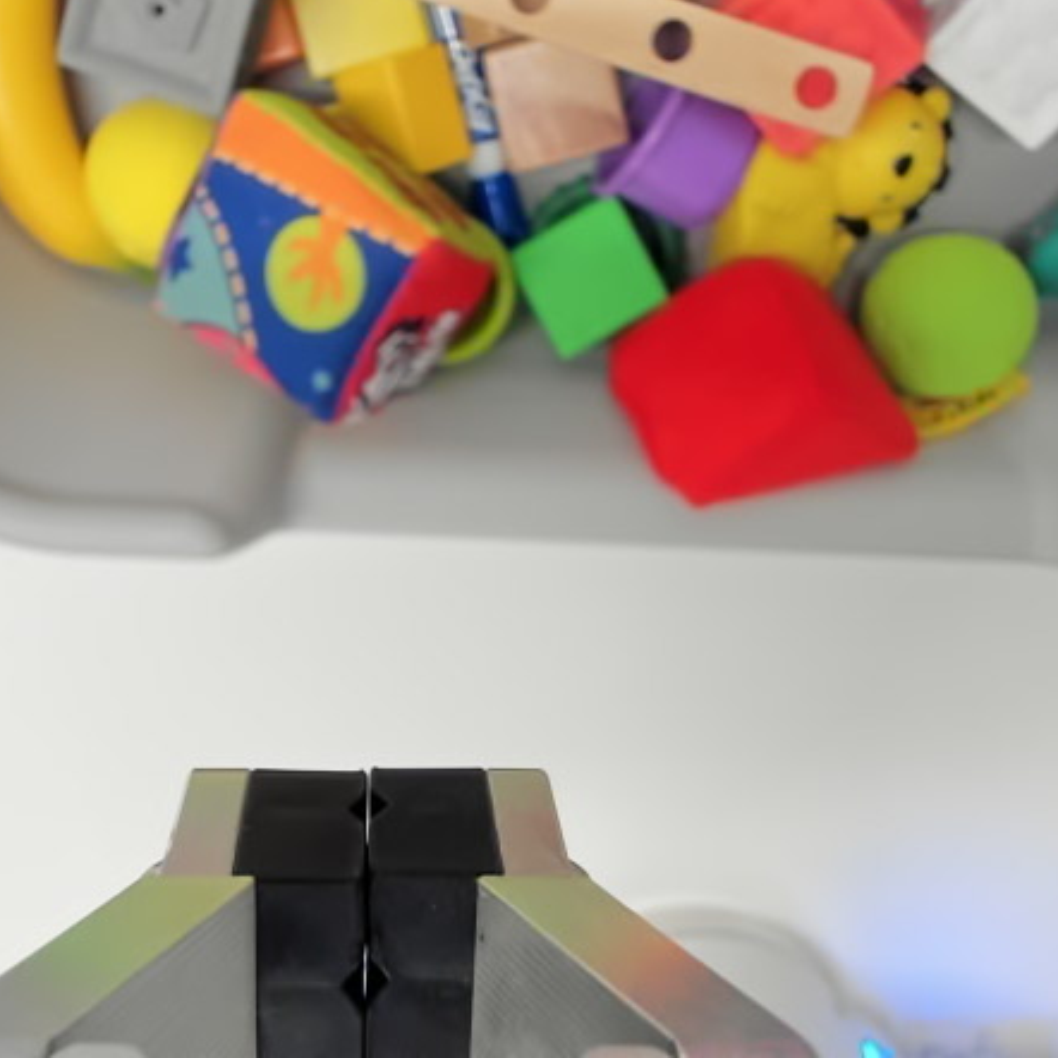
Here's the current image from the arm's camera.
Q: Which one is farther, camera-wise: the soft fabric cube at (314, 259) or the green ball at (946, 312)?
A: The green ball
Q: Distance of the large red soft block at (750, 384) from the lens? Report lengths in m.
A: 0.420 meters
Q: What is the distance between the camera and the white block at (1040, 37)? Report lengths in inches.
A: 15.9 inches
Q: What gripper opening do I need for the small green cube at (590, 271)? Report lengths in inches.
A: 1.9 inches
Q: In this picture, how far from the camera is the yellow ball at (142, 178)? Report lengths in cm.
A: 41.6 centimeters
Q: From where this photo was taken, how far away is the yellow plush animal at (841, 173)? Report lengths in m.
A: 0.442 meters
